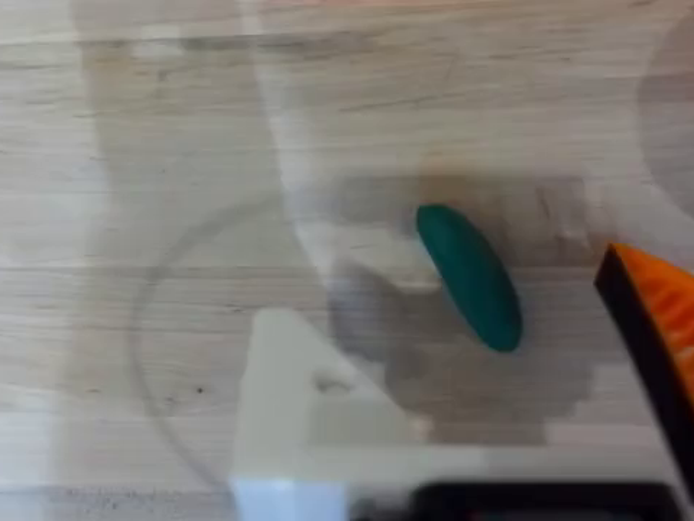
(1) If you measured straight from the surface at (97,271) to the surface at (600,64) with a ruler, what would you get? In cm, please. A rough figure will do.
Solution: 34 centimeters
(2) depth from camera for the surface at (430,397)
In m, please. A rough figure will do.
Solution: 0.31 meters
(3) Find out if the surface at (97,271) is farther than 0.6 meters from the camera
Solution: no
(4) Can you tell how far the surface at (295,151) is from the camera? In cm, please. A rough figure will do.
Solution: 33 centimeters
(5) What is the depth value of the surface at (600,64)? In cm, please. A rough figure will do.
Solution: 31 centimeters
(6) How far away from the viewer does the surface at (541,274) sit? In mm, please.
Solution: 305 millimeters
